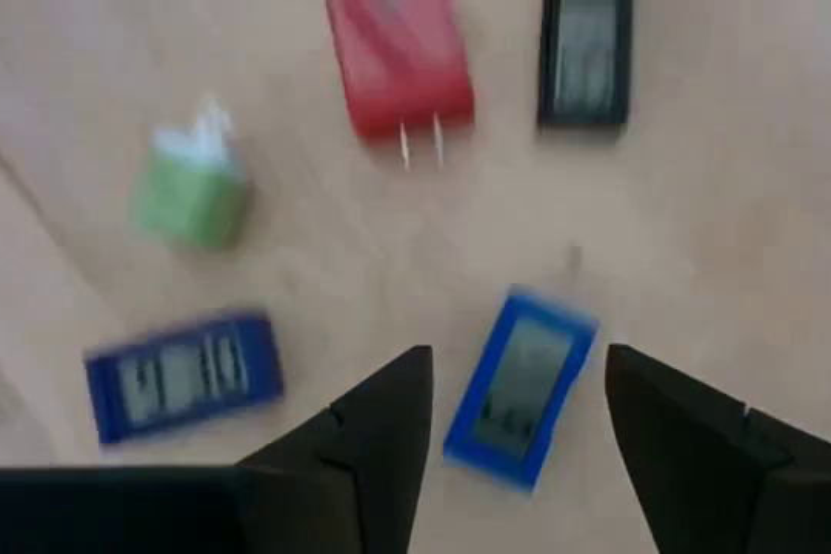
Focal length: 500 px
1. How wide does the hand have to open to take the blue clock at (199, 370)? No need to be exact.
Roughly 0.03 m.
2. Not the length, the width: how wide is the grey display at (537, 345)? No need to be exact.
Roughly 0.02 m.
3. How much length does the blue clock at (199, 370) have? No need to be exact.
Roughly 0.06 m.
4. Taking depth into account, what's the distance between the grey display at (537, 345) and the blue clock at (199, 370)? No need to be exact.
Roughly 0.12 m.
